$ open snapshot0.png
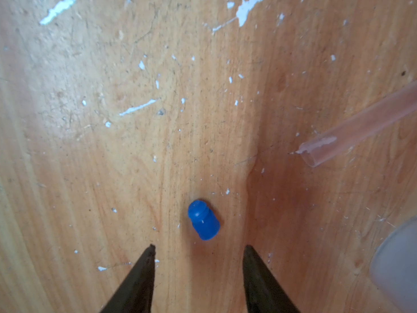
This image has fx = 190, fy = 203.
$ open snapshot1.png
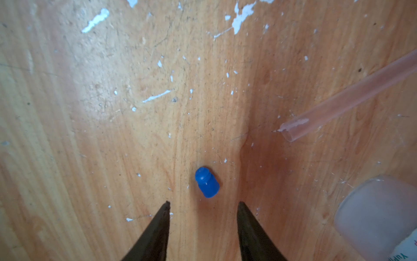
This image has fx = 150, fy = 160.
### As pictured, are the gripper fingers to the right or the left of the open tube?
Left.

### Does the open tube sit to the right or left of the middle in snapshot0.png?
Right.

